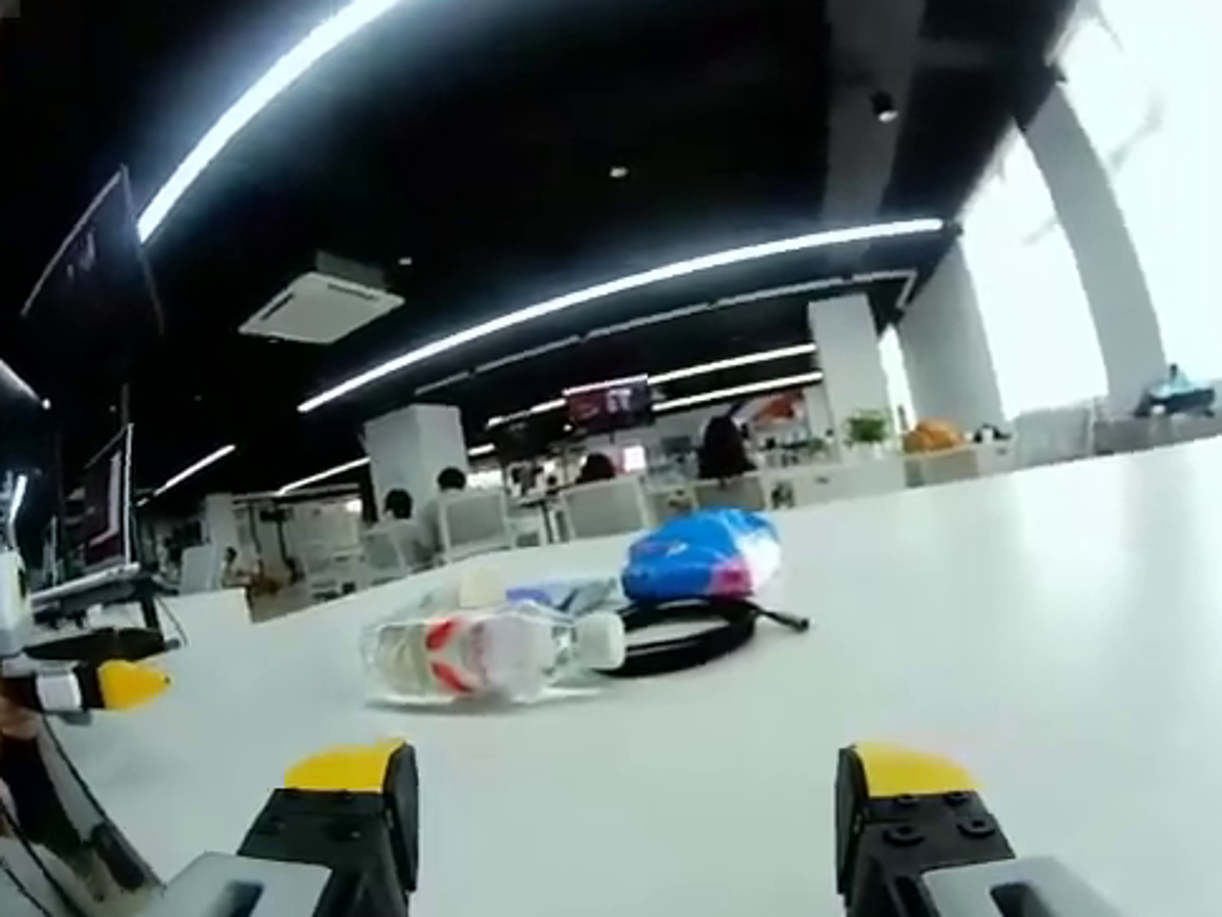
The bottle @ [502, 651] is at a depth of 30.1 cm.
The bottle @ [502, 651] is roughly 5.5 cm across.
